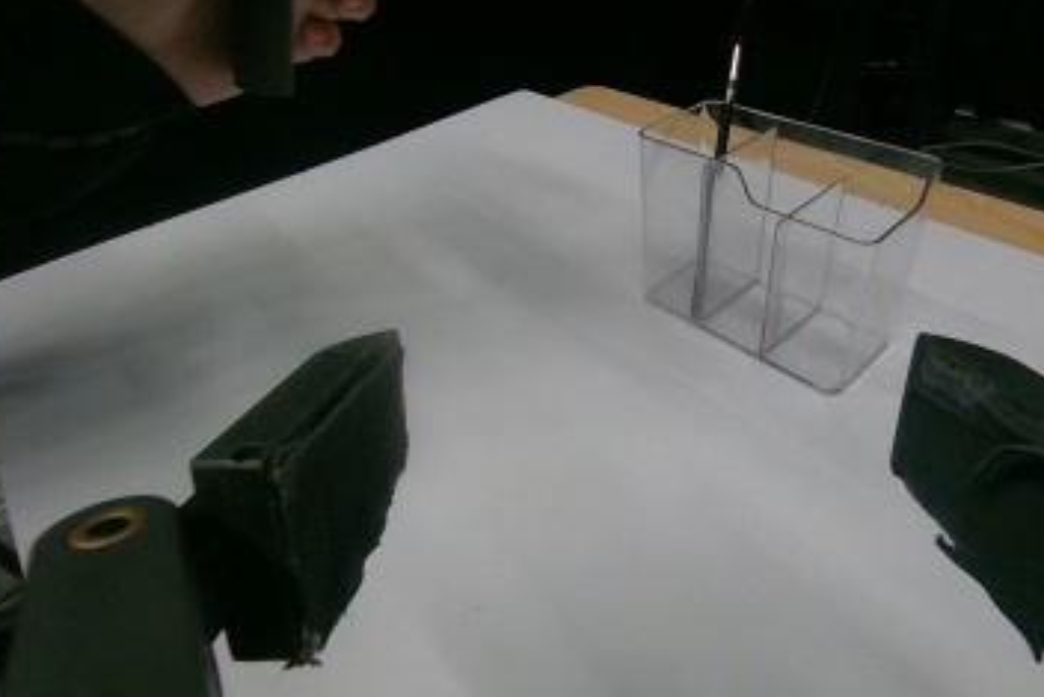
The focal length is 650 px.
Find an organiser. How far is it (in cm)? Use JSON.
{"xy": [781, 217], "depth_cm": 27.7}
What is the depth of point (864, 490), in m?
0.27
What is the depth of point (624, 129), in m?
0.58
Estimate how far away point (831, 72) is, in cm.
145.3
